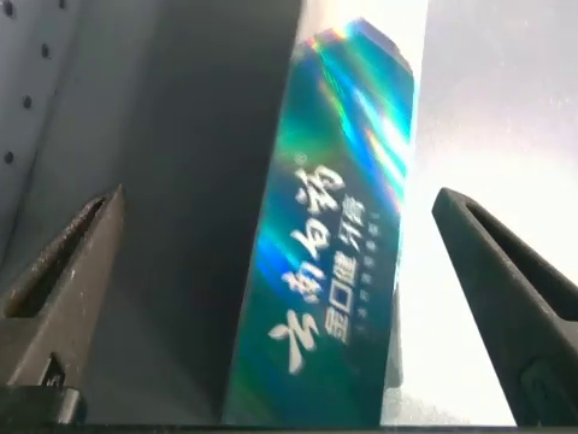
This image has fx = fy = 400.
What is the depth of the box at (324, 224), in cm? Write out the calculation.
Actual size ≈ 3.7 cm
Edge pixels: (260, 217), (400, 234)
Size in the image = √((400 − 260)² + (234 − 217)²) = 141 px
Depth = focal length × actual size ÷ size in the image = 400 × 3.7 ÷ 141 = 10.5 cm
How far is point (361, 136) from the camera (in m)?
0.109
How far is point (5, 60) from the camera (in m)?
0.143
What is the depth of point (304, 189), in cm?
10.6
